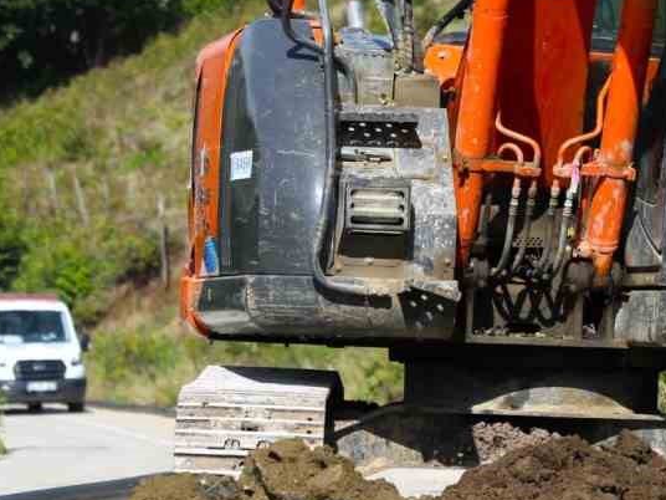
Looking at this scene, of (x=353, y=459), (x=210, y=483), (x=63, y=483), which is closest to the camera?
(x=210, y=483)

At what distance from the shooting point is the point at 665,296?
9202 millimetres

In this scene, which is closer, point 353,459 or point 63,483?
point 353,459

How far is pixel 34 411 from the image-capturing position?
35.2 metres

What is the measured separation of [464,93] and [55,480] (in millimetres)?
8297

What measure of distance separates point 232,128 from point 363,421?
1.47m

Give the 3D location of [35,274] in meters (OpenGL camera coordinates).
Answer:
(-6.95, -0.57, -49.24)

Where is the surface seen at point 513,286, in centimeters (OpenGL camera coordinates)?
(82, -17, -948)

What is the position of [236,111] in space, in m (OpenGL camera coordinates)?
(-0.44, 0.64, -9.70)

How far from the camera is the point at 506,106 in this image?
30.4 feet

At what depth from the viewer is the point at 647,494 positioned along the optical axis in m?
8.38

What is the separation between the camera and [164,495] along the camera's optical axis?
763 cm

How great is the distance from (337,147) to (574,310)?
1.29 metres

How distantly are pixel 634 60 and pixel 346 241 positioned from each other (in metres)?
1.48

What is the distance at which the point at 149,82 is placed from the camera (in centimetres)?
6065

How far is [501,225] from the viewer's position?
944cm

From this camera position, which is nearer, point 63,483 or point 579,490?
point 579,490

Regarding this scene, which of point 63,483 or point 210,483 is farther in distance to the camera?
point 63,483

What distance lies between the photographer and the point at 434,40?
10.4m

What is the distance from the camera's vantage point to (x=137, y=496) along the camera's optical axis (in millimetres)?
7633

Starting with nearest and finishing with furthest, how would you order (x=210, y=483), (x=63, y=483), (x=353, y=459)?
(x=210, y=483) → (x=353, y=459) → (x=63, y=483)

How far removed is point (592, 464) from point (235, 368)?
7.55 ft

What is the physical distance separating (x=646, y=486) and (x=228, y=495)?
1.85 m
